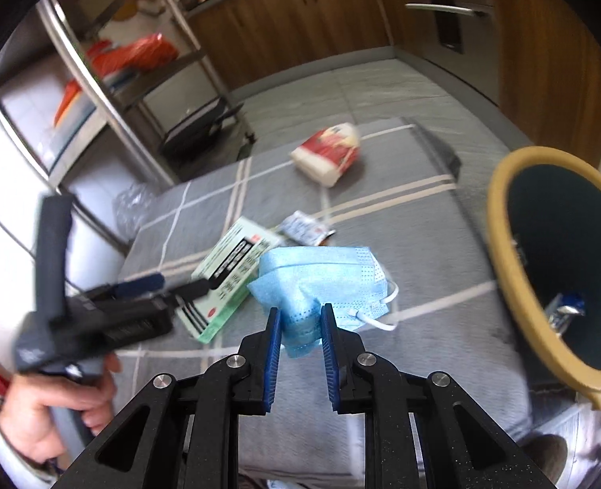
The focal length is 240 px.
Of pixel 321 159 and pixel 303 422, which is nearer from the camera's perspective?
pixel 303 422

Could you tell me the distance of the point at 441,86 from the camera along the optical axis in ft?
2.526

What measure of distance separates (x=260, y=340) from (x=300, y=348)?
1.76 inches

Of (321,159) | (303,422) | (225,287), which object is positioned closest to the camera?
(303,422)

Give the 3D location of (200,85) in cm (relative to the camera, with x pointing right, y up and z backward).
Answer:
(-61.8, 98.8, -119.0)

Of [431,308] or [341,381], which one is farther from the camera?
[431,308]

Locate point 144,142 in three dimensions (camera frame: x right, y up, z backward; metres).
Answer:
(-0.290, 0.193, -0.363)

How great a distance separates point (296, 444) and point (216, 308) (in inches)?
5.37

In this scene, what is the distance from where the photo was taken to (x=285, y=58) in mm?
1209

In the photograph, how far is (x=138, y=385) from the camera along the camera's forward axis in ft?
0.671

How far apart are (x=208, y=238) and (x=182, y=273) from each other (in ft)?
0.188

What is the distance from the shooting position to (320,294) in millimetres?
131

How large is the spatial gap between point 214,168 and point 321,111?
52.5 centimetres

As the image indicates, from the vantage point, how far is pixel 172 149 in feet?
2.537

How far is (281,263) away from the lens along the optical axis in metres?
0.136

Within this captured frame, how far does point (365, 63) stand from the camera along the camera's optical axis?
1.195m

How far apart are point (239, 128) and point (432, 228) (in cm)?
82.0

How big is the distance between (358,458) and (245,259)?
0.647ft

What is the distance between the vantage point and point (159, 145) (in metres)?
0.848

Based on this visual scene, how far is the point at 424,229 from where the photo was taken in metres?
0.200

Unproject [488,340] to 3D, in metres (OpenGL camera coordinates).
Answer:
(0.134, -0.067, -0.127)

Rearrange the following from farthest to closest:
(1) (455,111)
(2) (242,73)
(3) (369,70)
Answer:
(2) (242,73) > (3) (369,70) > (1) (455,111)

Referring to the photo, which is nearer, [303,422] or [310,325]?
[310,325]
